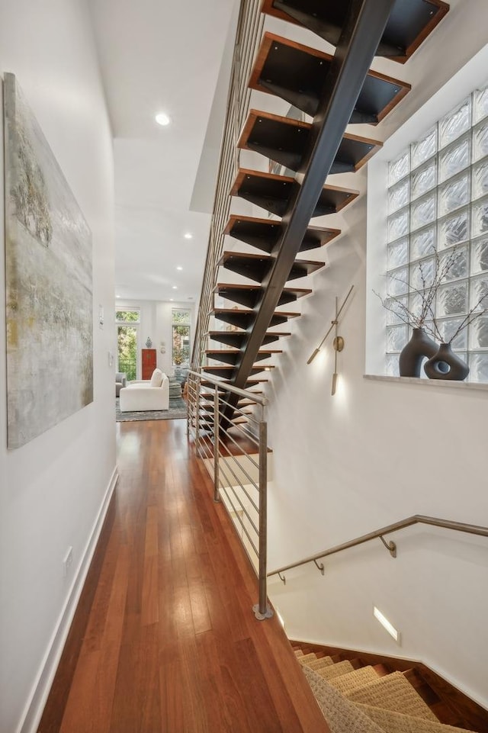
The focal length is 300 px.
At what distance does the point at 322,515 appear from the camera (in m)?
2.78

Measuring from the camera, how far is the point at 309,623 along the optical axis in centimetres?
304

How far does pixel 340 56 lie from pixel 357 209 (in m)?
0.99

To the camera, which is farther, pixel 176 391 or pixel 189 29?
pixel 176 391

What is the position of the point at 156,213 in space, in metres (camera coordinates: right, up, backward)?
(-1.41, 2.48, -4.86)

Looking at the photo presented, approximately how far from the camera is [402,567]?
1.91 meters

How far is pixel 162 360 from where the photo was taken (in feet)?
36.2

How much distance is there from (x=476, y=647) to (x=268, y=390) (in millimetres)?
2792

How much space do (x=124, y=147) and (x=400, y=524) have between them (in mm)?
4430

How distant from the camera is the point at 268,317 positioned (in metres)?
2.60

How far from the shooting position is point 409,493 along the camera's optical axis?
183 centimetres

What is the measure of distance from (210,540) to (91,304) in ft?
5.80

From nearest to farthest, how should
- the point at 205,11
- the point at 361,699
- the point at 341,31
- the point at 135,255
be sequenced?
the point at 341,31, the point at 361,699, the point at 205,11, the point at 135,255

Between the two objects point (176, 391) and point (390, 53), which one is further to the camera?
point (176, 391)

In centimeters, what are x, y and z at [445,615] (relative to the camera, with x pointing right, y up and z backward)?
(110, -136, -164)

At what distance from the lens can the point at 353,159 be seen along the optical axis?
1.86 meters

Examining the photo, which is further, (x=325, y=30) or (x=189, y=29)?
(x=189, y=29)

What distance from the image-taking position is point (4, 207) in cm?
83

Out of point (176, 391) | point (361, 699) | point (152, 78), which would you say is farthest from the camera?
point (176, 391)

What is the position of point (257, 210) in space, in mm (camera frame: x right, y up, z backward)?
(222, 2597, -5000)

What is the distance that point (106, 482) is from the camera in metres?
2.54

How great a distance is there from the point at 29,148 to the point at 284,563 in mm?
4249

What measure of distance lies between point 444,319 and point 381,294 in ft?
1.66
